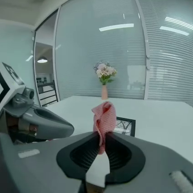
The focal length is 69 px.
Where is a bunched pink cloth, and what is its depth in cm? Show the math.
Location: (104, 115)
Edges: (93, 128), (115, 126)
Size in pixels = √((115 − 93)² + (128 − 126)²) = 22 px
True size ≈ 3.5 cm
Distance from the camera = focal length × true size ÷ size in pixels = 69 × 3.5 ÷ 22 = 11.0 cm
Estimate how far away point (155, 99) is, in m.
0.54
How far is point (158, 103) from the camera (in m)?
0.46
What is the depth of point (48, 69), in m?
3.07
